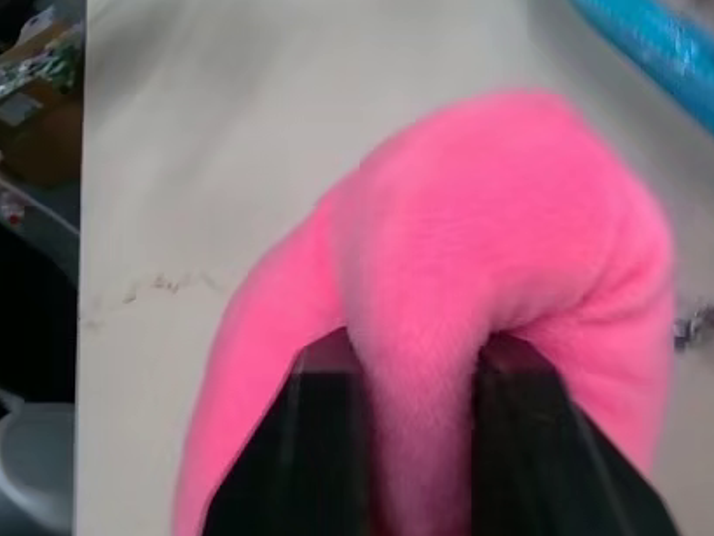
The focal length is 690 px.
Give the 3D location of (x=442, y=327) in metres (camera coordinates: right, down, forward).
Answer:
(0.009, 0.007, 0.076)

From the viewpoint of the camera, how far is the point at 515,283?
0.08 m

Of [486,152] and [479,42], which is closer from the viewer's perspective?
[486,152]

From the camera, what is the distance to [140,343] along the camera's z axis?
0.691ft

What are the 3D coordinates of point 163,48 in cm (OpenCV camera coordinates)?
(-9.0, -10.2, 32.4)

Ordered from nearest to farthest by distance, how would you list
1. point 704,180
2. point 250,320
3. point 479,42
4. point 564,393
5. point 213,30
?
point 564,393
point 250,320
point 704,180
point 479,42
point 213,30

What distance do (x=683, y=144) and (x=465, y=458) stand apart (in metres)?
0.11

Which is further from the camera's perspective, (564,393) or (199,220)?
(199,220)

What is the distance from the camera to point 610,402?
0.09m

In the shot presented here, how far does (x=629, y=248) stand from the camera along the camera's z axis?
89 mm

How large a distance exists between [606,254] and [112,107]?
277 millimetres

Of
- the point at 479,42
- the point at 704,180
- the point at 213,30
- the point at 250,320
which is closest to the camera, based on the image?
the point at 250,320

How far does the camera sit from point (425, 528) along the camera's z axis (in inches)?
3.03

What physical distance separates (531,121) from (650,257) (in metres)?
0.02

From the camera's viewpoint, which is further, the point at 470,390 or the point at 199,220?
the point at 199,220

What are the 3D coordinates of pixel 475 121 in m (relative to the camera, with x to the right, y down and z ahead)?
(0.016, -0.019, 0.093)

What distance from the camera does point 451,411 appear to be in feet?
0.25

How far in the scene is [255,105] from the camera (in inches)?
10.08

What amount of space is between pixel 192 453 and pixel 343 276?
38 millimetres

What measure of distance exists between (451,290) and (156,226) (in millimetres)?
182

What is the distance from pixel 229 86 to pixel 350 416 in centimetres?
22.8

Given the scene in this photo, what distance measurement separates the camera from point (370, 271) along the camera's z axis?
8.1 cm

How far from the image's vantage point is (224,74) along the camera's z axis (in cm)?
28.0
